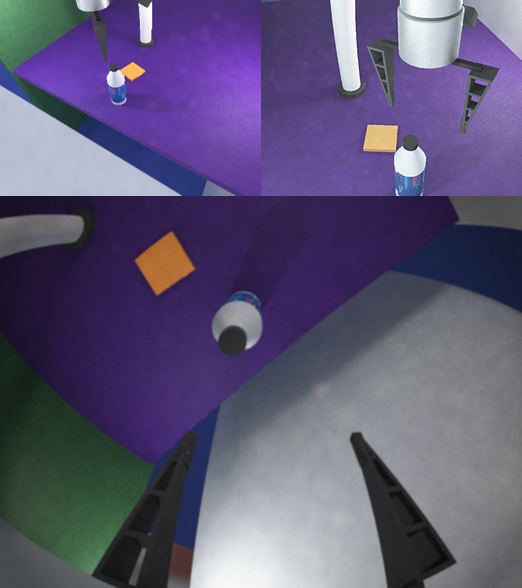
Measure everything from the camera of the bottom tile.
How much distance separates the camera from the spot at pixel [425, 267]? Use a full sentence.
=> The camera is separated from the spot at pixel [425, 267] by 92.6 centimeters.
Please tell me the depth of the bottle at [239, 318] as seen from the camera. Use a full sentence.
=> Looking through the camera, the bottle at [239, 318] is about 23.1 centimeters away.
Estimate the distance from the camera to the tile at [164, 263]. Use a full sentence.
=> The estimated depth of the tile at [164, 263] from the camera is 30.1 centimeters.
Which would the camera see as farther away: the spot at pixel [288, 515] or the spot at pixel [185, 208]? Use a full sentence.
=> Of the spot at pixel [288, 515] and the spot at pixel [185, 208], the more distant from the viewpoint is the spot at pixel [288, 515].
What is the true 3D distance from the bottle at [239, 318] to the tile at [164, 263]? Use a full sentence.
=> The vector from the bottle at [239, 318] to the tile at [164, 263] has a length of 21.3 centimeters.
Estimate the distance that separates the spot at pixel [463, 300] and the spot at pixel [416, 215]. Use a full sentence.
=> The estimated distance from the spot at pixel [416, 215] to the spot at pixel [463, 300] is 31.4 centimeters.
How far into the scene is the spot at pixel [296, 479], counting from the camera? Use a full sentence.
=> In camera coordinates, the spot at pixel [296, 479] has a depth of 47.6 centimeters.
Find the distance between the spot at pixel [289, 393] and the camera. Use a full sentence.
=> From the lens, the spot at pixel [289, 393] is about 75.0 centimeters away.
